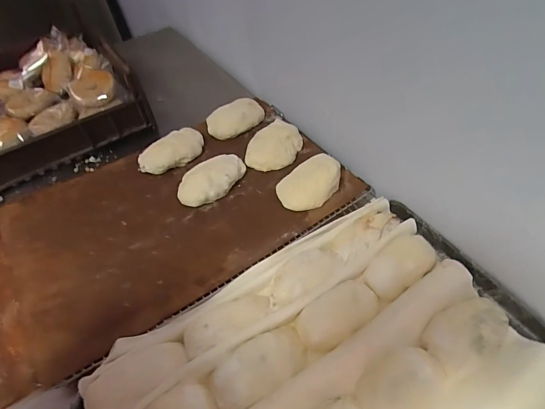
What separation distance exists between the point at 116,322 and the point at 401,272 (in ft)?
1.441

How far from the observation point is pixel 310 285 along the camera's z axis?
0.551m

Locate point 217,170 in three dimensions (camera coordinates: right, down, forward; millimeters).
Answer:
(-104, -65, 690)

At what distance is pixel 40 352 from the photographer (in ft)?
1.714

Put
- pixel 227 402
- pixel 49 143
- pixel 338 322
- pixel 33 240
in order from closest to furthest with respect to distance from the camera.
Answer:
1. pixel 227 402
2. pixel 338 322
3. pixel 33 240
4. pixel 49 143

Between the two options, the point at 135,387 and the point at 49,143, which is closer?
the point at 135,387

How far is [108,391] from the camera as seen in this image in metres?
0.475

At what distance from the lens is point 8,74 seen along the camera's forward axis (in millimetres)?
901

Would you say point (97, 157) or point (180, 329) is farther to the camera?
point (97, 157)

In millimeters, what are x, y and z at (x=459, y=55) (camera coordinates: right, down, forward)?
(316, -252, 590)

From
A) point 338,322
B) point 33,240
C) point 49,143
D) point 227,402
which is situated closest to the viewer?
point 227,402

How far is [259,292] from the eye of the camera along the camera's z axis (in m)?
0.577

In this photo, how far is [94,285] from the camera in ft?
1.934

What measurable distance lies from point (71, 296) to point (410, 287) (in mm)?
527

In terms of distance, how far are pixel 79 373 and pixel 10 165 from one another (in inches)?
17.77

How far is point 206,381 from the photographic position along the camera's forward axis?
49.4cm

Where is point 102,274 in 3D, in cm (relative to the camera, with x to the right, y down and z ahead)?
(-27.7, 11.5, 60.5)

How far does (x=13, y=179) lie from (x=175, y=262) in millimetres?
398

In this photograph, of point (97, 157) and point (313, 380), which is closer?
point (313, 380)

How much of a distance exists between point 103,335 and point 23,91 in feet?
2.167

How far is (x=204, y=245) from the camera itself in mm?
639

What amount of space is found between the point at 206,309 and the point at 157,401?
0.132m

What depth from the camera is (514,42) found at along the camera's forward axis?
1.936 feet
